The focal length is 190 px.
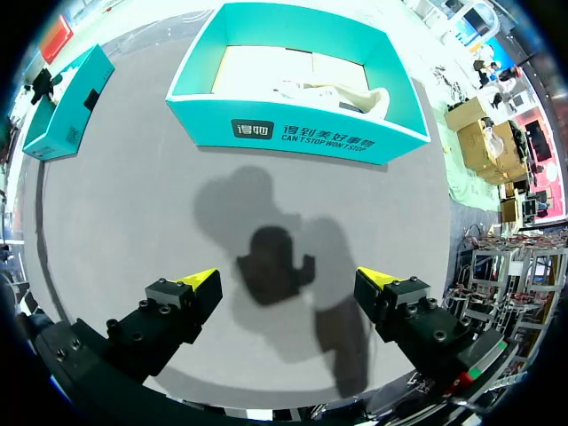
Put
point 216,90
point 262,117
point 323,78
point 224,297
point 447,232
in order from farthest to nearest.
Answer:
point 447,232 > point 216,90 > point 224,297 > point 323,78 > point 262,117

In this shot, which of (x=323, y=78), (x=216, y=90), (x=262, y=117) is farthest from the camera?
(x=216, y=90)

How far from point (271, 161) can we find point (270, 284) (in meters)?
0.206

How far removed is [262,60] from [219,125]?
9.46 inches

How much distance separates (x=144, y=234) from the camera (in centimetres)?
26.4

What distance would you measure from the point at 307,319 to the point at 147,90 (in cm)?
59.9

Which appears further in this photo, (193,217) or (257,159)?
(257,159)

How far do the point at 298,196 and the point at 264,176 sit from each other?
66 mm

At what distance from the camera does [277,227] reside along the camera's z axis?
0.305m

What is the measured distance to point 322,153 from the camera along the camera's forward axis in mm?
320

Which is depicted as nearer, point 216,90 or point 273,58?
point 216,90

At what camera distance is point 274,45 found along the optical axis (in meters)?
0.333

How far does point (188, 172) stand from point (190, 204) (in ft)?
0.184

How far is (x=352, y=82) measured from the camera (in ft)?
1.180

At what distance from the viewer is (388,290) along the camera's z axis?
70mm

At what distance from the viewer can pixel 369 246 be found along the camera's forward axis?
0.327 meters

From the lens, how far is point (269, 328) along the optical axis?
0.281 meters

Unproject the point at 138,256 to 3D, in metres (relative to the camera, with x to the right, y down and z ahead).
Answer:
(-0.275, 0.097, 0.257)

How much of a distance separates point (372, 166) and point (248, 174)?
0.783 ft

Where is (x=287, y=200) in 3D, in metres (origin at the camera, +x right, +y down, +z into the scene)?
(0.000, -0.007, 0.312)

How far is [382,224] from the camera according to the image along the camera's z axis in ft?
1.106

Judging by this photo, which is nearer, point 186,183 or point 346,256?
point 186,183

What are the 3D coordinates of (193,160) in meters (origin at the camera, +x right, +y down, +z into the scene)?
(-0.166, -0.078, 0.294)
